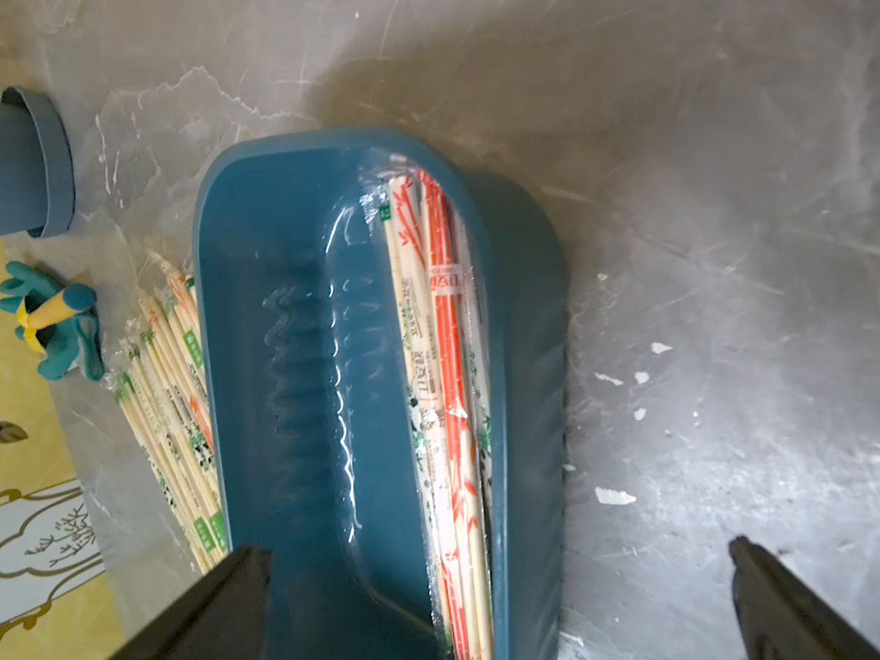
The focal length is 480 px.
1. How far is the fingertip position from the dark teal plastic tray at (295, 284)?
Around 188 millimeters.
